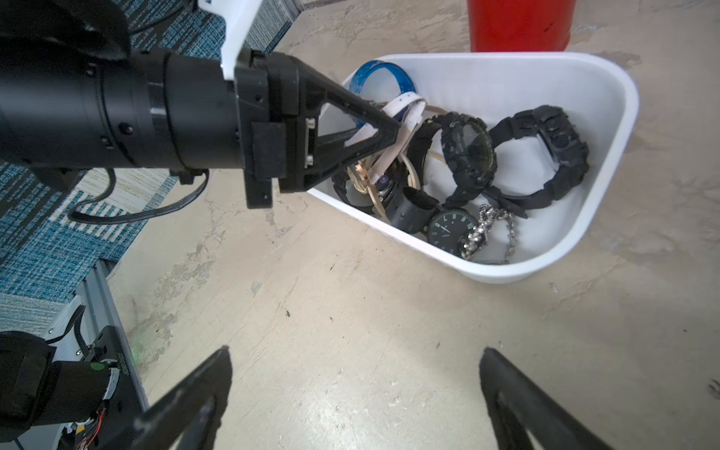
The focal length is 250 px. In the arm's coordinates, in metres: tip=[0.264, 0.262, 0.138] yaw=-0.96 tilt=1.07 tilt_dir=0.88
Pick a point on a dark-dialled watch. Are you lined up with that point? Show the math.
Dark-dialled watch: at (450, 230)
Spot straight below the gripper: (429, 378)
Offset right in the image ≈ 0.037 m
Offset up in the image ≈ 0.095 m
Image right, in the arm's axes = (cos(yaw), sin(yaw)) = (cos(-0.96), sin(-0.96)) = (0.574, -0.819)
Image up, in the arm's axes = (-sin(yaw), cos(yaw)) = (0.819, 0.574)
Move = offset right × image right + offset up × image up = 0.037 × (0.574, -0.819) + 0.095 × (0.819, 0.574) = (0.099, 0.024) m
New position = tip + move = (0.264, 0.262) + (0.099, 0.024) = (0.363, 0.286) m
Length of the move = √(0.099² + 0.024²) = 0.102 m
Lined up (within 0.02 m)? 0.102 ≥ 0.02, so no
